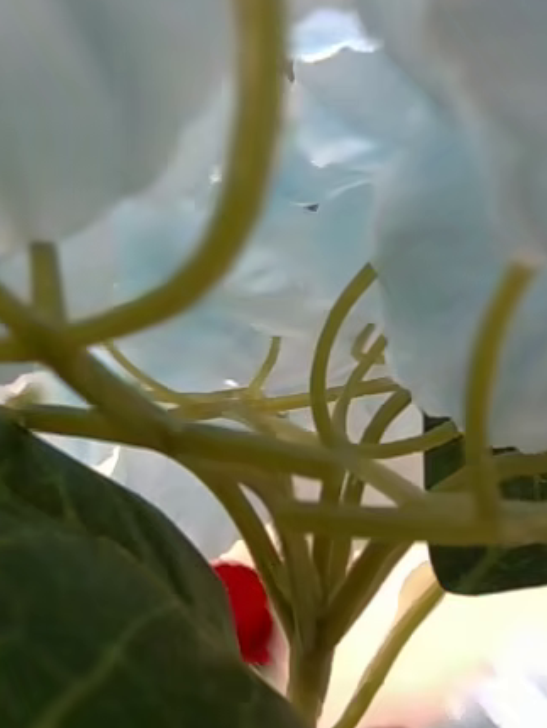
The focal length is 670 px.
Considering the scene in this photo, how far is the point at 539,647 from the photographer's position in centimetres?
33.1

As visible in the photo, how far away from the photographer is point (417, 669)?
0.359 meters

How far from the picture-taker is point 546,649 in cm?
32.9

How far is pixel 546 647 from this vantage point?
0.330 meters
